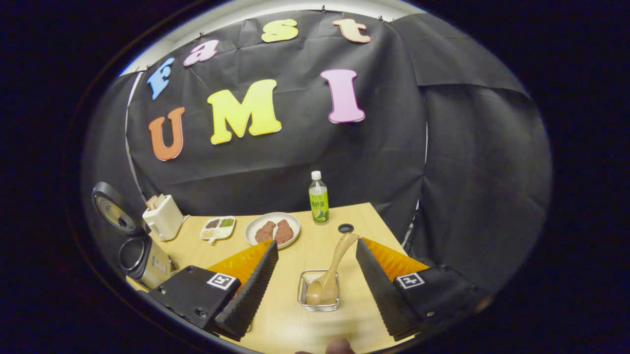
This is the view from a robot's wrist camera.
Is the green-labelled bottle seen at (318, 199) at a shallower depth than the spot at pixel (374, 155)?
yes
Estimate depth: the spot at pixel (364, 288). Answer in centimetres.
26.5 centimetres
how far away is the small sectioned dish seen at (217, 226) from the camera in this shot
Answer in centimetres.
54.1 centimetres
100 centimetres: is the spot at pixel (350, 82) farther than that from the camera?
no
